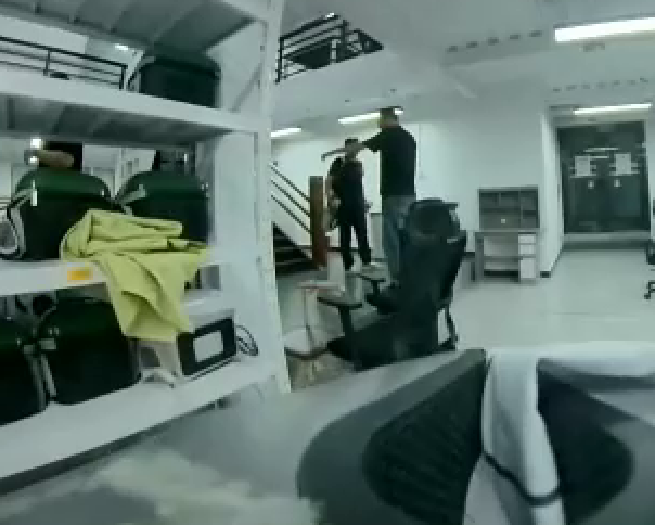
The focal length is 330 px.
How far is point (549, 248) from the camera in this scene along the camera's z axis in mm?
3762

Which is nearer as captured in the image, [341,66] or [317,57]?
[341,66]

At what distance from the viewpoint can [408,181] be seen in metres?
2.835

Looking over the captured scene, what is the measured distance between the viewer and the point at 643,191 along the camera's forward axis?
314.6cm

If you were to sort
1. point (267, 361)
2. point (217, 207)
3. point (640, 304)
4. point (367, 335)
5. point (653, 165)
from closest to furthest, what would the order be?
point (267, 361) < point (217, 207) < point (367, 335) < point (640, 304) < point (653, 165)

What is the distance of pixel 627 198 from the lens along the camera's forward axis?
333.1cm

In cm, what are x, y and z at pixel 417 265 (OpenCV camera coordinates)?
(35.4, 2.0, 131.5)

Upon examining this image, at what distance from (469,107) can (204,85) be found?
4.043 metres

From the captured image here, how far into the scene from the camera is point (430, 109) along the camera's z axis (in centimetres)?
437.9

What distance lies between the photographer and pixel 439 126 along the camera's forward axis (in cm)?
433.6

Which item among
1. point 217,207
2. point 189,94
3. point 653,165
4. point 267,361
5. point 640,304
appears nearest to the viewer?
point 189,94

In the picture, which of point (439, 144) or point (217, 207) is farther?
point (439, 144)

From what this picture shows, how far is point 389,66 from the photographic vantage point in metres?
3.608

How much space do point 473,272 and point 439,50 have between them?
289.3 cm

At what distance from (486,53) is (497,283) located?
2862 millimetres

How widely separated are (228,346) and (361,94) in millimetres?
4497

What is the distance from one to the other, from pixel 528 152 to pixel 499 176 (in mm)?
517

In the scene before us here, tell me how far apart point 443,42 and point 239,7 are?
264.3 centimetres

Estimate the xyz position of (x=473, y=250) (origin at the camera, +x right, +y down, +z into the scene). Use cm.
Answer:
(196.8, -11.3, 424.2)

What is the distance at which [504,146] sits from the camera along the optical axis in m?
3.729

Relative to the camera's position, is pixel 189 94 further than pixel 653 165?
No

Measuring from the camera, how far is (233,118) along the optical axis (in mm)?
1058

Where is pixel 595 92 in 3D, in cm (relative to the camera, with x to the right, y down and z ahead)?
(364.3, -239.8, 312.1)
